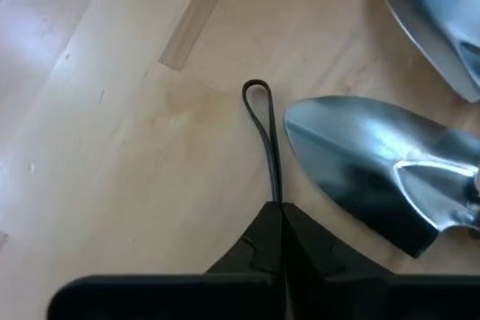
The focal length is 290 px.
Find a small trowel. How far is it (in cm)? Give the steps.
Position in the image: (391, 164)
Edges: (392, 242), (439, 123)
Span in the image = √((439 - 392)² + (242 - 123)²) = 128 px
True span ≈ 4.3 cm
Distance from the camera = focal length · true span / span in the image = 290 · 4.3 / 128 = 9.7 cm
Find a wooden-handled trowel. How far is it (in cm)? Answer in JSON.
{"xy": [473, 44], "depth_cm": 9.6}
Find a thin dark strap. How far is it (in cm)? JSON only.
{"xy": [270, 142], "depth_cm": 10.8}
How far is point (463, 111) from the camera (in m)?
0.10
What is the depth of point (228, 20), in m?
0.12
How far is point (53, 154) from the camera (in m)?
0.12
